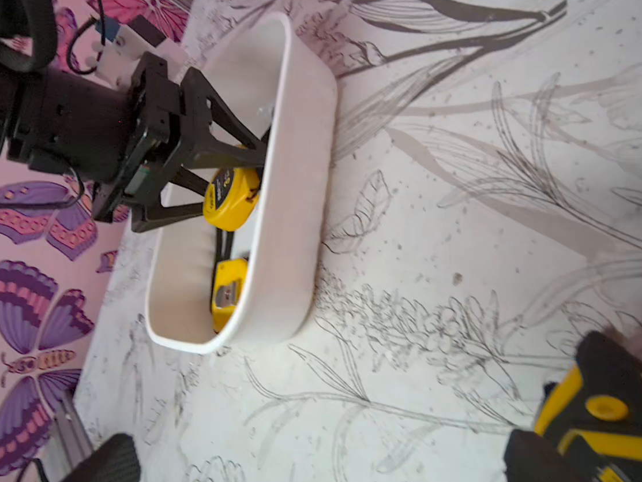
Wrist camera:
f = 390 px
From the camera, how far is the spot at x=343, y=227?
28.2 cm
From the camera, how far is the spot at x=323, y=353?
26.5 cm
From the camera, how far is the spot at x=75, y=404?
62.2 cm
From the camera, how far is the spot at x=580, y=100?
18.5 cm
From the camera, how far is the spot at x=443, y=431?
19.4 cm
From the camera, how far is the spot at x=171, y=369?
42.1 cm
